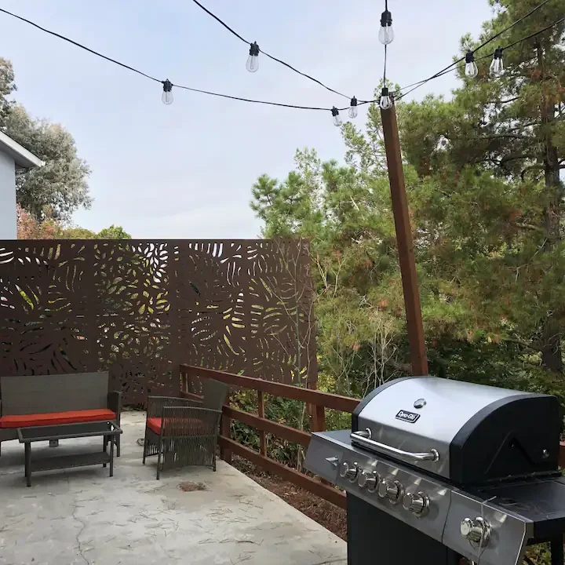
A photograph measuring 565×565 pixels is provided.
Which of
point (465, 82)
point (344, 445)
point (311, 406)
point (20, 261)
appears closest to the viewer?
point (344, 445)

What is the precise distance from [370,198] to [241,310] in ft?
15.9

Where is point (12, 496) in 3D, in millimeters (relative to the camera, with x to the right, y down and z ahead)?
(-1961, 1552, 4391)

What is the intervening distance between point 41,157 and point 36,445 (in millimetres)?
17420

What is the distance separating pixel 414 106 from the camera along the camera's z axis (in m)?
10.3

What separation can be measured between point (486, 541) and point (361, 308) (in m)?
9.22

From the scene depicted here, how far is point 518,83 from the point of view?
32.2ft

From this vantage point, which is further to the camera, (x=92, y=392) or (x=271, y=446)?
(x=271, y=446)

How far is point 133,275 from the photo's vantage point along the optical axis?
25.9 feet

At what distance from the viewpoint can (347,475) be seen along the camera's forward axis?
2.24 meters

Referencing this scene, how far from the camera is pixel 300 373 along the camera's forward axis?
8594mm

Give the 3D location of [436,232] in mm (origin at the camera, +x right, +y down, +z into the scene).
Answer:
(2737, -885, 10742)

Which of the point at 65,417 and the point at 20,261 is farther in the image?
the point at 20,261

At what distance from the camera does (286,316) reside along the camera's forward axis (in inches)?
336

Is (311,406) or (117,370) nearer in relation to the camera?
(311,406)

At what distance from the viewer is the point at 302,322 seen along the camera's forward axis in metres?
8.65

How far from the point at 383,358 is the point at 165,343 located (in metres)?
3.93

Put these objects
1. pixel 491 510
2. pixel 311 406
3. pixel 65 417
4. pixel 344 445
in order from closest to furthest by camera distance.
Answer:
1. pixel 491 510
2. pixel 344 445
3. pixel 311 406
4. pixel 65 417

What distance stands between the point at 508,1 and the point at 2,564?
397 inches

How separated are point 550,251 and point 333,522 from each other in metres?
5.87

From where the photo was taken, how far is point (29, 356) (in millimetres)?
7469

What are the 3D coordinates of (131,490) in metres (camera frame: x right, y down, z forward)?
(-1.13, 1.55, 4.52)

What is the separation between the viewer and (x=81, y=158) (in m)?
22.8
